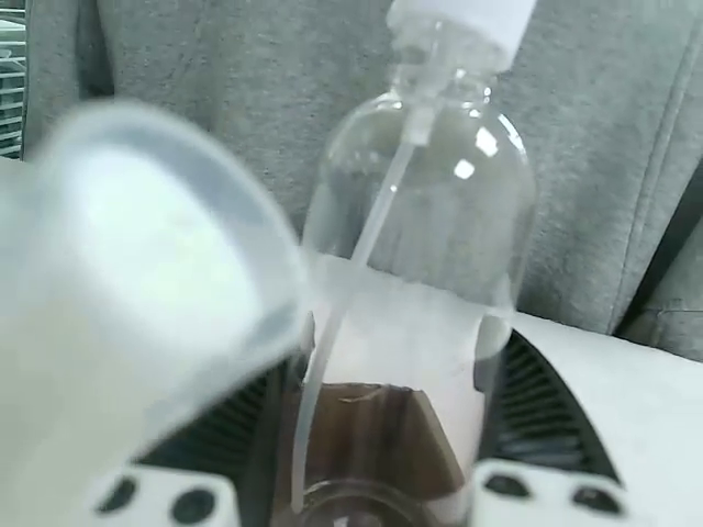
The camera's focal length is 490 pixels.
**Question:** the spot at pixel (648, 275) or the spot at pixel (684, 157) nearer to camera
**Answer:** Going with the spot at pixel (684, 157).

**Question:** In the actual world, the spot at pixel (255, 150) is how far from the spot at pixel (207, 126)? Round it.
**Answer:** 0.04 m

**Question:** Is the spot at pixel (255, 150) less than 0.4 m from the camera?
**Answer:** Yes

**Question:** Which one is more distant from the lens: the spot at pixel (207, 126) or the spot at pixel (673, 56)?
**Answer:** The farther one is the spot at pixel (207, 126).

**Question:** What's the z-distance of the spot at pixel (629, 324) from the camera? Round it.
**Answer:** Looks like 0.29 m.

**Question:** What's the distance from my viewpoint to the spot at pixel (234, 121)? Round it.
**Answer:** Roughly 0.30 m.

